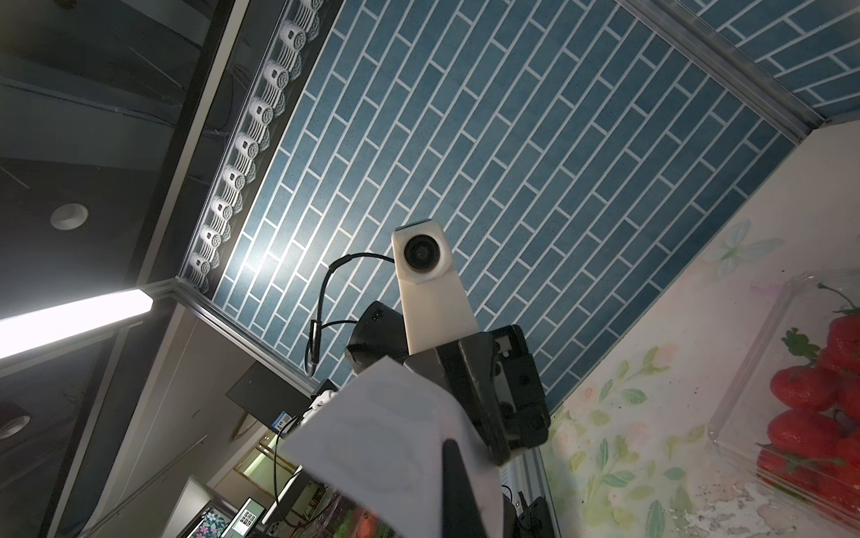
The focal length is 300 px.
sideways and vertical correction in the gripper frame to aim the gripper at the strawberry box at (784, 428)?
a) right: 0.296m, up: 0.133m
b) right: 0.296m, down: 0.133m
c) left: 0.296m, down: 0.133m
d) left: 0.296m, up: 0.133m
b) right: 0.296m, down: 0.133m
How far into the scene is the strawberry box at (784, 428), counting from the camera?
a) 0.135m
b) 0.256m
b) 0.256m
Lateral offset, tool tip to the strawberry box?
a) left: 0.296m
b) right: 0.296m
b) right: 0.296m
